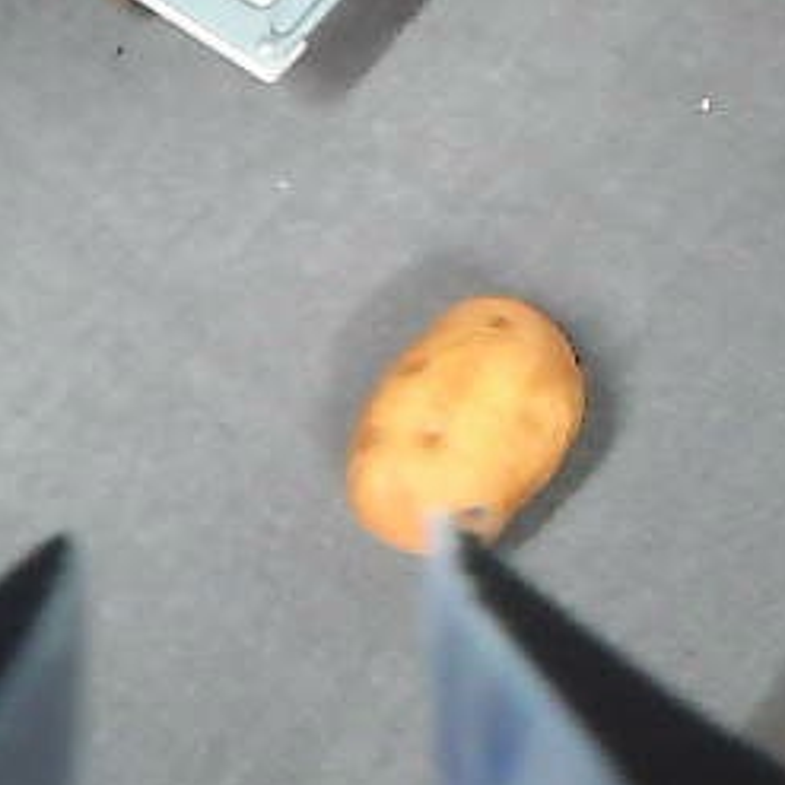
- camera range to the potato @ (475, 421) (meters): 0.437
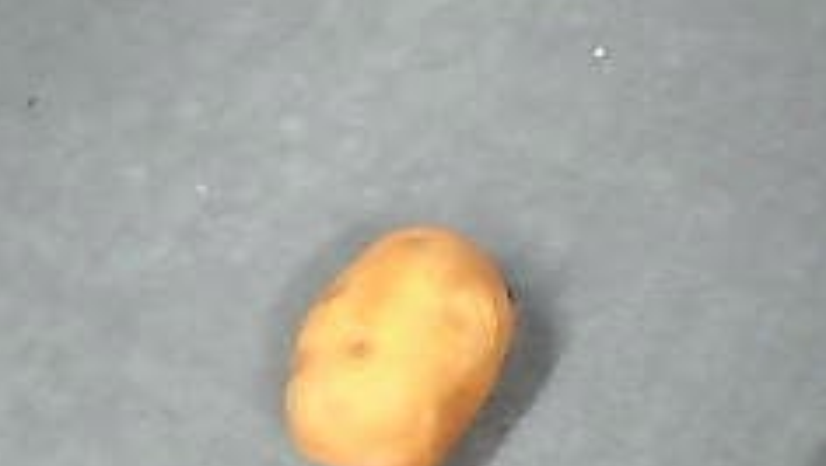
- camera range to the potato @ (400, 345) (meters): 0.482
